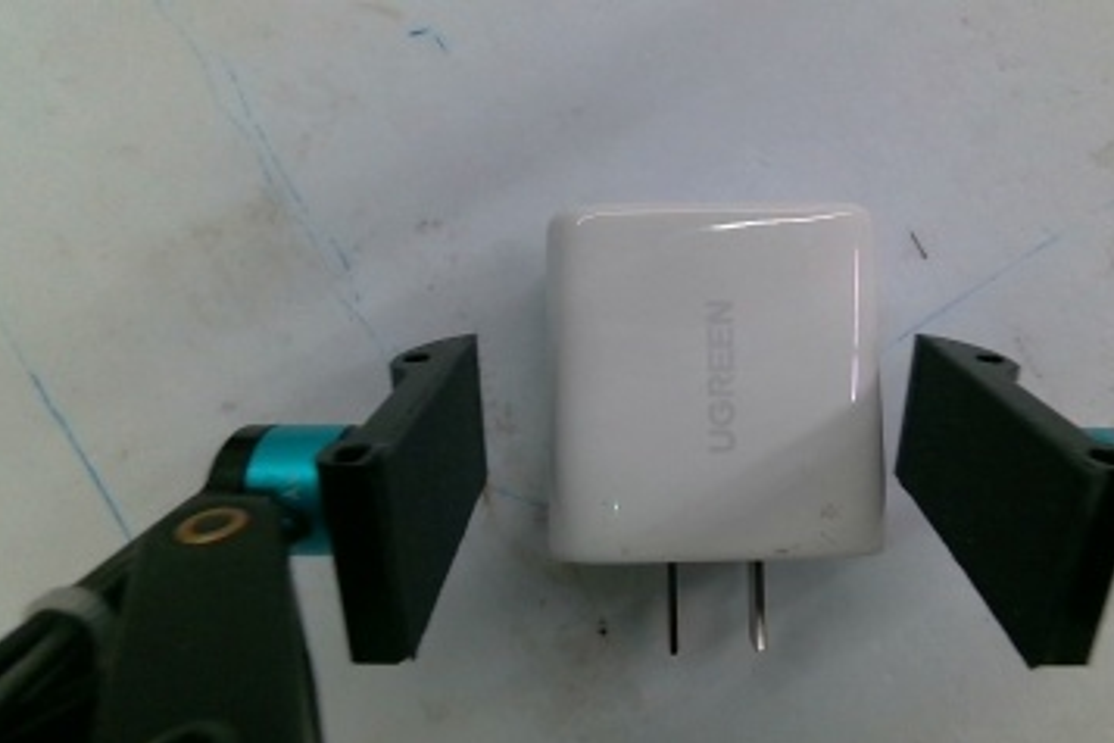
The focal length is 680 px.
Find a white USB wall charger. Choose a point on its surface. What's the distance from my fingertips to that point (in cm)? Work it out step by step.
Where the fingertips would meet: at (694, 386), depth ≈ 11.2 cm
White USB wall charger: at (716, 404), depth ≈ 9.7 cm
Ahead = object depth - fingertip depth = 9.7 - 11.2 = -1.5 cm
Right of the fingertips ≈ 0.2 cm
Down from the fingertips ≈ 0.2 cm
Straight-line distance = √(ahead² + right² + down²) = √((-1.5)² + 0.2² + 0.2²) = 1.5 cm
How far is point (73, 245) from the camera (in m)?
0.120
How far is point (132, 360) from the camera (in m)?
0.118
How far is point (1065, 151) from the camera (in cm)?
12.3
